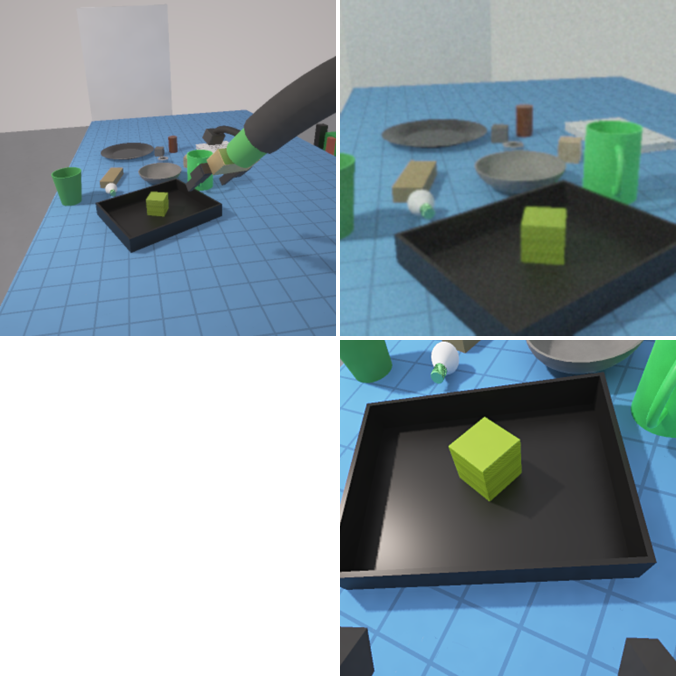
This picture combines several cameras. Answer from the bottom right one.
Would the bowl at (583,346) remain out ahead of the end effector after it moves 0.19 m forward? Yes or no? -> yes
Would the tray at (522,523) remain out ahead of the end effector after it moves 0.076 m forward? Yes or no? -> yes
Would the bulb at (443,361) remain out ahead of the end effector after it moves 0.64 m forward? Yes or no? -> no
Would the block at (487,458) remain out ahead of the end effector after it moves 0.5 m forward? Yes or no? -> no
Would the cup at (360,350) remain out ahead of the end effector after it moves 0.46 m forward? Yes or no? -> no
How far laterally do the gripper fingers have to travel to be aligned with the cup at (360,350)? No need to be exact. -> Estimate: 18 cm left.
